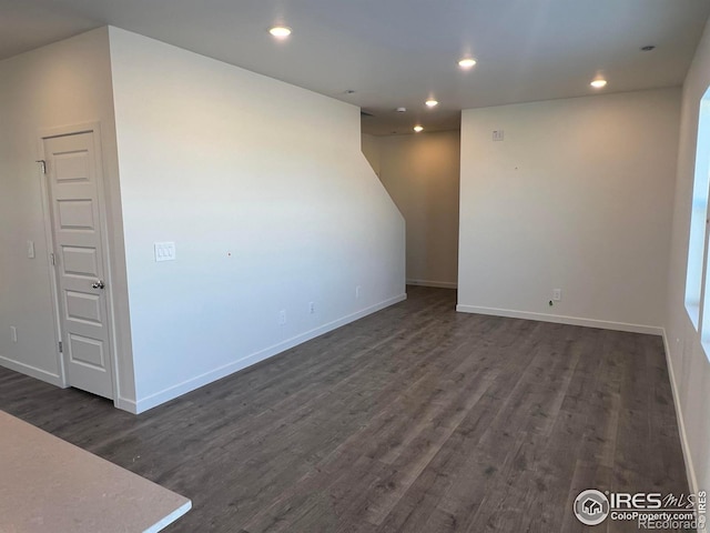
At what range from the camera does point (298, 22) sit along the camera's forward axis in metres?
3.00

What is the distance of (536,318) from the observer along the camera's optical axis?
5848mm

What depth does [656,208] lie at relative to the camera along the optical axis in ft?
16.5

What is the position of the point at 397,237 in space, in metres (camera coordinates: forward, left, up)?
(6.96, -0.66, 0.45)

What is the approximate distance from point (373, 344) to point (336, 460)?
2.25 m

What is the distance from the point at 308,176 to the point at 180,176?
66.5 inches

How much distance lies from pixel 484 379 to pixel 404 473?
1.59 metres

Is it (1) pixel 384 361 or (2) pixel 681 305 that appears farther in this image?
(1) pixel 384 361

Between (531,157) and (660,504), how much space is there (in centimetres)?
426

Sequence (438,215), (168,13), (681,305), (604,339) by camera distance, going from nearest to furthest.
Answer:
(168,13) < (681,305) < (604,339) < (438,215)

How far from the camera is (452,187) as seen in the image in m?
7.94

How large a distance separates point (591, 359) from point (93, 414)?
434 cm

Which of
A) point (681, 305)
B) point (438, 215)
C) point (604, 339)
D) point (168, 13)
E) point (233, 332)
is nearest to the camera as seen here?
point (168, 13)

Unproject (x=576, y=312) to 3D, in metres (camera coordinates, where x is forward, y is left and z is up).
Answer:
(5.59, -2.74, -0.57)

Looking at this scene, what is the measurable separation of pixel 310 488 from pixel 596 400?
234 cm

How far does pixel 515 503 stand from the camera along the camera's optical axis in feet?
7.59

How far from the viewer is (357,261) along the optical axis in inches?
234

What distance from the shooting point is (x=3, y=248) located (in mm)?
4113

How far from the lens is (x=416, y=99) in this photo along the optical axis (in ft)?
17.6

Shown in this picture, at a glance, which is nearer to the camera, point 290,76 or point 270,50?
point 270,50

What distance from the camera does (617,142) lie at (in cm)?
515

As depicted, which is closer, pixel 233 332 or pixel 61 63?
pixel 61 63

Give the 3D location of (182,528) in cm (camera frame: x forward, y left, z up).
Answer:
(217, 83, -125)
